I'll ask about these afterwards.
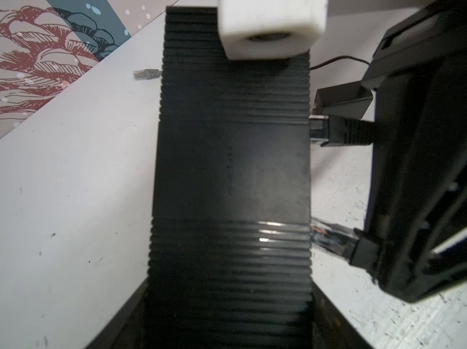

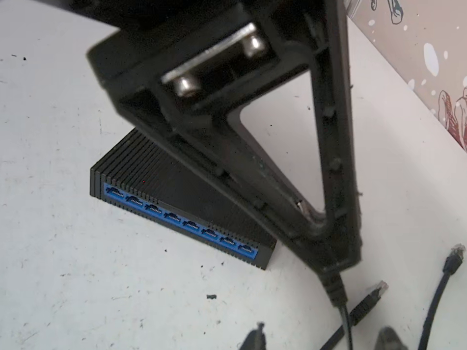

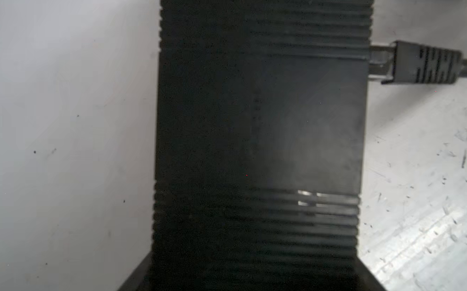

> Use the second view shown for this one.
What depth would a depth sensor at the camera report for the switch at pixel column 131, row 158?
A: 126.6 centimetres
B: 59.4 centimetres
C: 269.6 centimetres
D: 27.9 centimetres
D
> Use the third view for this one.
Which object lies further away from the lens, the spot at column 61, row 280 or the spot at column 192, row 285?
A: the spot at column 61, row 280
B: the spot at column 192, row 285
A
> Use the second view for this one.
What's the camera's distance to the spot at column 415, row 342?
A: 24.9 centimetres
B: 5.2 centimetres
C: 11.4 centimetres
A
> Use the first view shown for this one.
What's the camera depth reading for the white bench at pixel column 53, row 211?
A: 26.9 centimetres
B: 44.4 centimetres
A
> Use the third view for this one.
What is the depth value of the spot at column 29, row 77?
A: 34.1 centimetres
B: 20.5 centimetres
B
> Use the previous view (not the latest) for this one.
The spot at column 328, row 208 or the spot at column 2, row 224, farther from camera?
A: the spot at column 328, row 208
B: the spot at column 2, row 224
B
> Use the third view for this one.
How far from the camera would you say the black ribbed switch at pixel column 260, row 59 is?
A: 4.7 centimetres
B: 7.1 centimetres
B
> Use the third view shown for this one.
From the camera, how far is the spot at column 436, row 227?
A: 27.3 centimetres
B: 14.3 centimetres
B
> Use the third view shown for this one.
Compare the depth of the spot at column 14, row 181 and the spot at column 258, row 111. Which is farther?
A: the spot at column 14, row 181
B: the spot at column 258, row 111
A
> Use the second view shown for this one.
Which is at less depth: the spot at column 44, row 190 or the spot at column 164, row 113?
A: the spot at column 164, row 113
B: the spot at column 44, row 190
A
